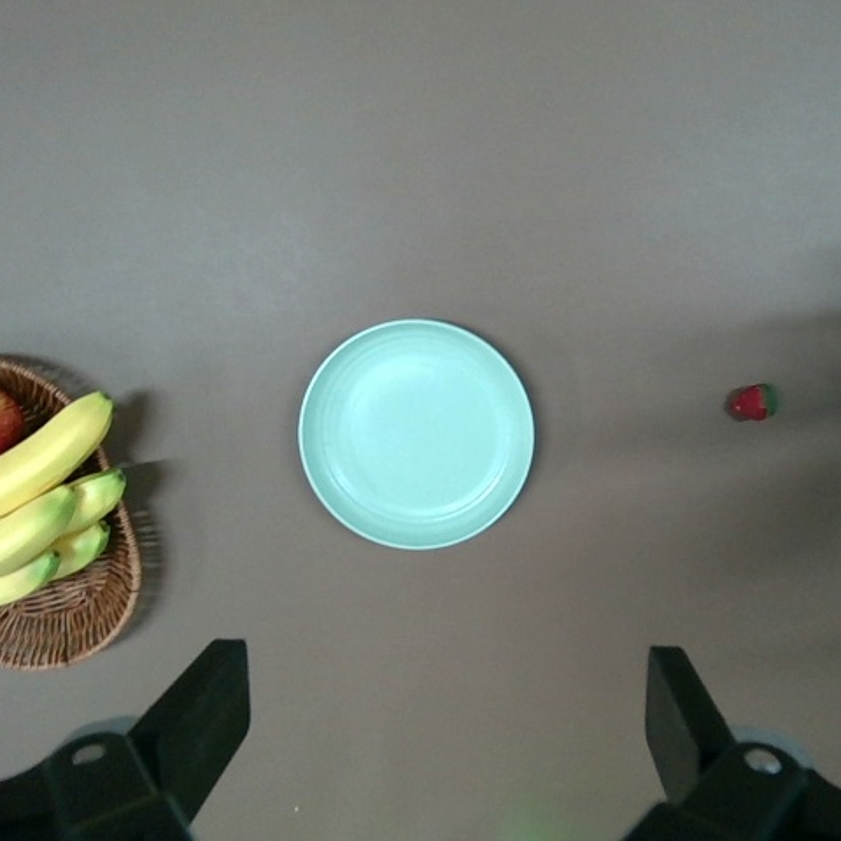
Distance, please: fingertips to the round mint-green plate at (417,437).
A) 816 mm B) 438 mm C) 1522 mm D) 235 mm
B
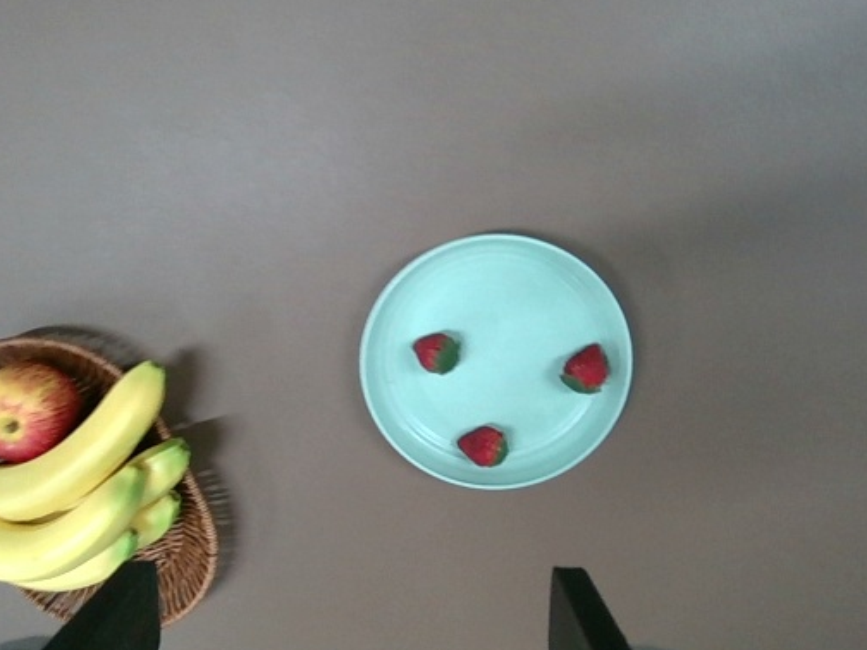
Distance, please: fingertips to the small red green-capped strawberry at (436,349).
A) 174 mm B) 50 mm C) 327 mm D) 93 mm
C
